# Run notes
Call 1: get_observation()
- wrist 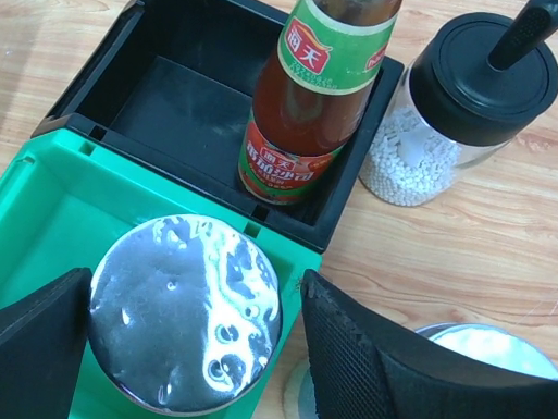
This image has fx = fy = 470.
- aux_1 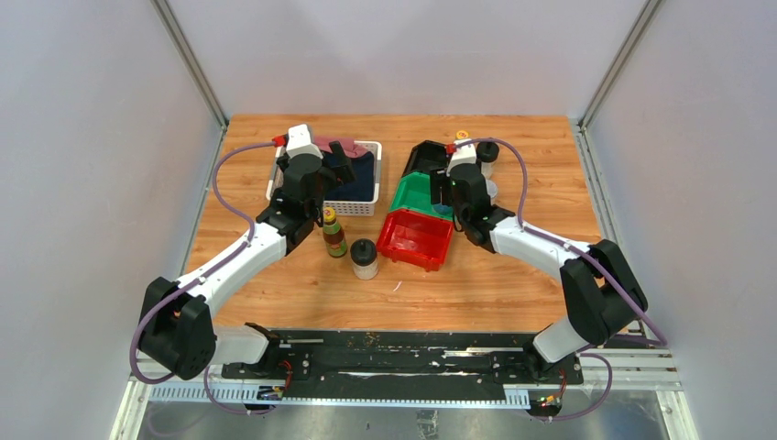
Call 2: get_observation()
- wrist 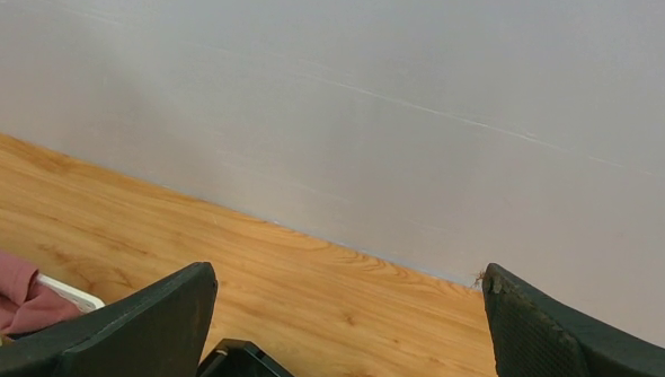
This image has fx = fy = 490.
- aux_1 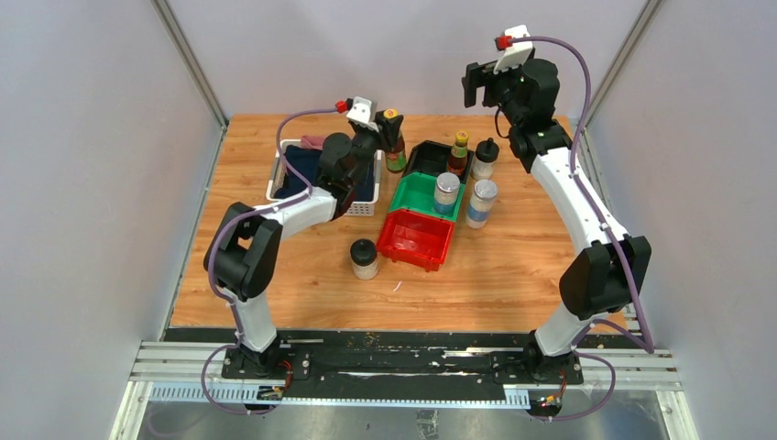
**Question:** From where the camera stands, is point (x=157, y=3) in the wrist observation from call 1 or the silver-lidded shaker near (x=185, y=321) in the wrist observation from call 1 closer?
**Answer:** the silver-lidded shaker near (x=185, y=321) in the wrist observation from call 1

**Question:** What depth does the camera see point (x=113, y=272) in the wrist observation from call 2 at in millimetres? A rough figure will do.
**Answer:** 563 mm

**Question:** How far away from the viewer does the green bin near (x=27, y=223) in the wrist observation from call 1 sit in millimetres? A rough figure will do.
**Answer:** 254 mm

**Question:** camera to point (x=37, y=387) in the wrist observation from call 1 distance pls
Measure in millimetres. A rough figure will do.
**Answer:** 96 mm

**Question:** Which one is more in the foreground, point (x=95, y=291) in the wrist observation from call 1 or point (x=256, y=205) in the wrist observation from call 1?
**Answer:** point (x=95, y=291) in the wrist observation from call 1

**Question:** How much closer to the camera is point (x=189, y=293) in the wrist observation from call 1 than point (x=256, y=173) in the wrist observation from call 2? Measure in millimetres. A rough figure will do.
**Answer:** 428 mm

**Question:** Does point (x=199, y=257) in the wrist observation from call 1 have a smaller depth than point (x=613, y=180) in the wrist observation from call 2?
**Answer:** yes

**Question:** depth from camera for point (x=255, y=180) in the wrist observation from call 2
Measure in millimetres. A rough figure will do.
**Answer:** 566 mm

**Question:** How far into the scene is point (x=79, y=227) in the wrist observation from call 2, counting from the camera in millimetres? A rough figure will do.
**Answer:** 601 mm

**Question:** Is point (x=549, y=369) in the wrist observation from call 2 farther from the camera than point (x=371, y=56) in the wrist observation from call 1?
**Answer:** no

